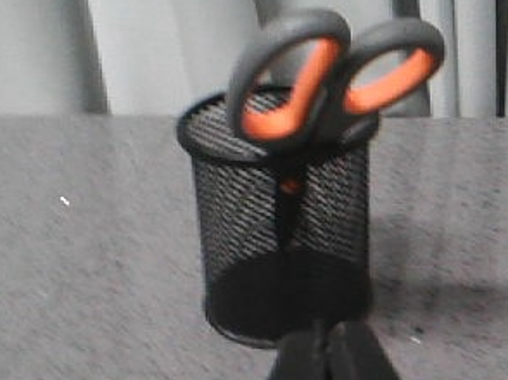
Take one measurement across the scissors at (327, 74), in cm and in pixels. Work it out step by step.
Actual size ~ 7.6 cm
Edges: (228, 92), (443, 55)
Size in pixels = sqrt((443 - 228)**2 + (92 - 55)**2) = 218 px
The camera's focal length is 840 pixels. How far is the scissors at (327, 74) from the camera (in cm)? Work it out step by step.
Depth = focal length * actual size / size in pixels = 840 * 7.6 / 218 = 29.3 cm
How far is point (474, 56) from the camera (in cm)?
60.2
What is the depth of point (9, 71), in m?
0.649
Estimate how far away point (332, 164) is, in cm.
33.9
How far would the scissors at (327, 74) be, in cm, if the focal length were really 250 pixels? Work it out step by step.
Depth = focal length * actual size / size in pixels = 250 * 7.6 / 218 = 8.7 cm
